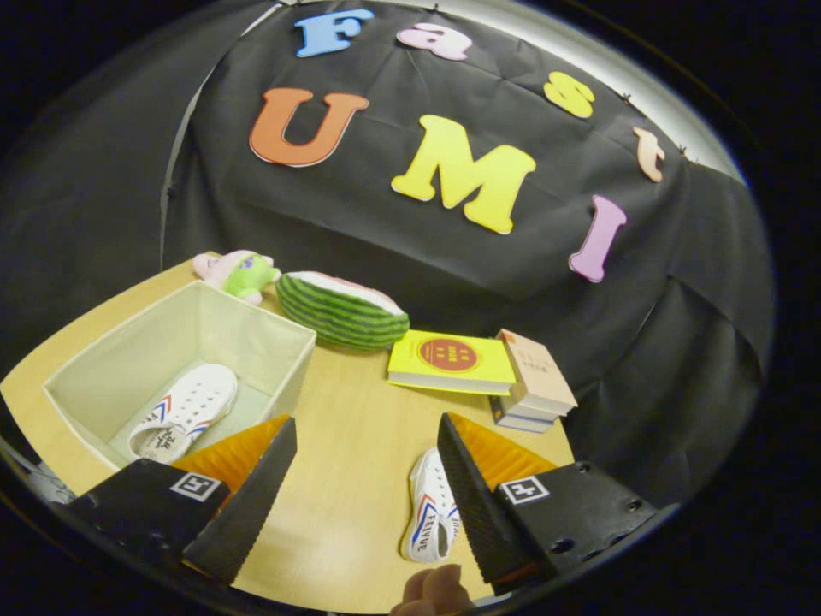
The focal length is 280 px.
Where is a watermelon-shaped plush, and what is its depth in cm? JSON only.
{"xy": [341, 309], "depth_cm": 51.3}
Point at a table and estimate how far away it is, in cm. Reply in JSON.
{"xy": [345, 479], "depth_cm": 30.5}
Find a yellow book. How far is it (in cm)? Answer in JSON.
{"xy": [448, 360], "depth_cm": 54.3}
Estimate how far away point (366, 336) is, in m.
0.534
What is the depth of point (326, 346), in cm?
57.5
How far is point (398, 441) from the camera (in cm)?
40.6
